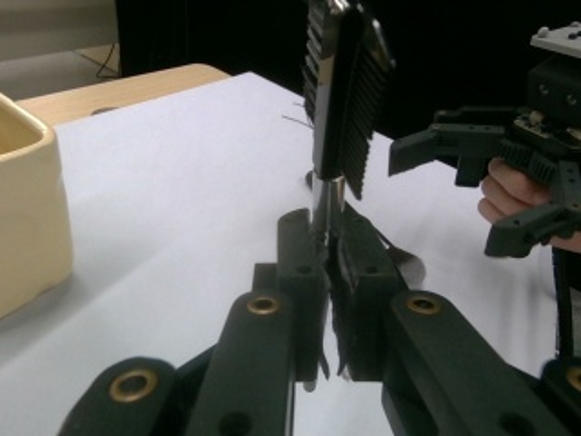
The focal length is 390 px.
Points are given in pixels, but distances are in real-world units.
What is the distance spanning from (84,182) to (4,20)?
1330mm

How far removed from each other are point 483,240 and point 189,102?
38.6cm

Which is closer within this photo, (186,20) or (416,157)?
(416,157)

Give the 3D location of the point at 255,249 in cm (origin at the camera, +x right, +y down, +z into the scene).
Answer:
(-3.0, 2.7, 32.8)

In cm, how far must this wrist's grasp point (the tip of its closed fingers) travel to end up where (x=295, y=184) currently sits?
30.8

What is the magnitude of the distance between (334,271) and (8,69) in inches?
78.26

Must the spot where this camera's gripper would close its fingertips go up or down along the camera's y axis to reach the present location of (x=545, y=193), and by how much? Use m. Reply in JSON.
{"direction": "up", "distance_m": 0.023}

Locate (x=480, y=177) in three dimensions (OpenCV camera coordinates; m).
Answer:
(0.140, -0.030, 0.292)

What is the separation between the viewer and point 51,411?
19.9 cm

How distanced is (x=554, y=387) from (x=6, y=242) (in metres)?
0.23

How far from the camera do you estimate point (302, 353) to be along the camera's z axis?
0.08 meters

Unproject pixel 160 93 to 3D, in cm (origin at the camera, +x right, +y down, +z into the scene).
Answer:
(-18.2, -17.4, 54.4)

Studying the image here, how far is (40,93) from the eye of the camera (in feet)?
5.14

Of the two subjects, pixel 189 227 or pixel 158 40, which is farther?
pixel 158 40

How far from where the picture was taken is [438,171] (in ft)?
1.72

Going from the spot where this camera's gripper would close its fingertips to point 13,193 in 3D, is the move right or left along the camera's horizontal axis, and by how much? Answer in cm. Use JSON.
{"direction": "left", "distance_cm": 14.4}

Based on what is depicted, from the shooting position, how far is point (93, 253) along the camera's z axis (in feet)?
0.93

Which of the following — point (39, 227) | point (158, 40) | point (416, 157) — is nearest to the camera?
point (39, 227)

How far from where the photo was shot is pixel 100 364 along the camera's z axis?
0.22 meters

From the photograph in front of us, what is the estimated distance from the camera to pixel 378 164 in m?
0.50

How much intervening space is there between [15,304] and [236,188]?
0.692 feet

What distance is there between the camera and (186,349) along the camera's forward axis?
245 millimetres

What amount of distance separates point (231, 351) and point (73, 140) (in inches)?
15.36

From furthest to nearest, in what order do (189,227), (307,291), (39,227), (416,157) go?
(189,227), (416,157), (39,227), (307,291)

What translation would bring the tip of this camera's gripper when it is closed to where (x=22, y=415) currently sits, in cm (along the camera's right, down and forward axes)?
(-14.4, 9.4, 8.2)

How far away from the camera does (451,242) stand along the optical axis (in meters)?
0.41

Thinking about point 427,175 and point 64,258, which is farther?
point 427,175
